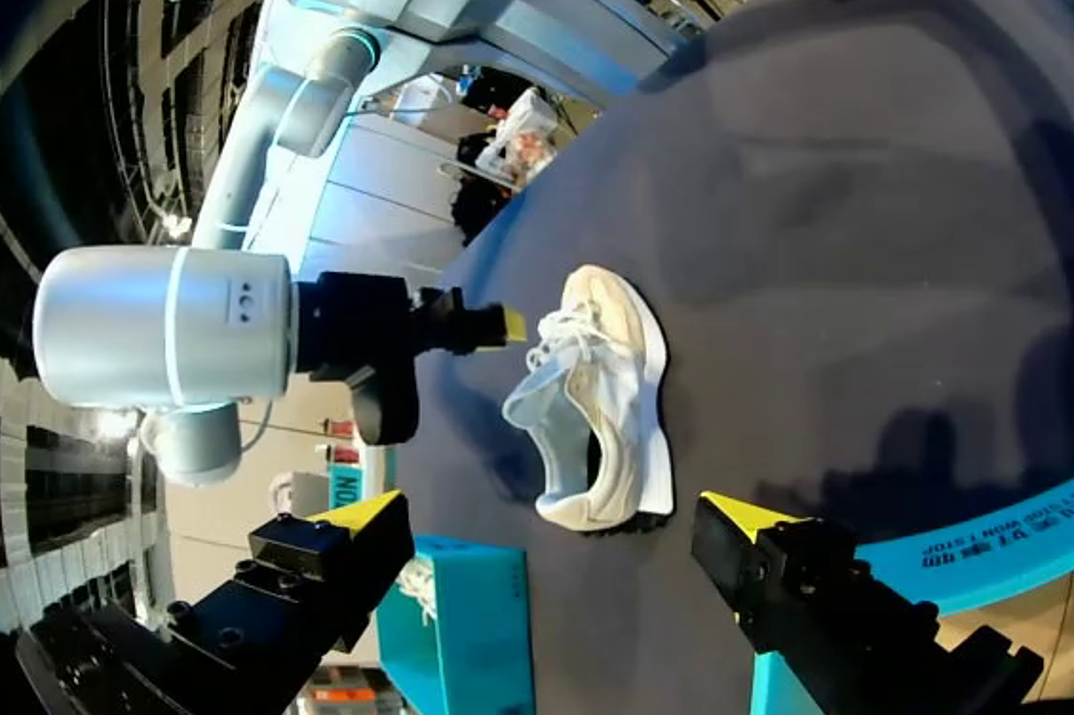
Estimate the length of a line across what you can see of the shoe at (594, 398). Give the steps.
Actual span ~ 14.5 cm
Edges: (504, 403), (656, 395)
Span in the image = sqrt((656 - 504)**2 + (403 - 395)**2) = 152 px
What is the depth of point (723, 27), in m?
0.388
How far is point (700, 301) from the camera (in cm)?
37.8
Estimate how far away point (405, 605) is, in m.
0.677
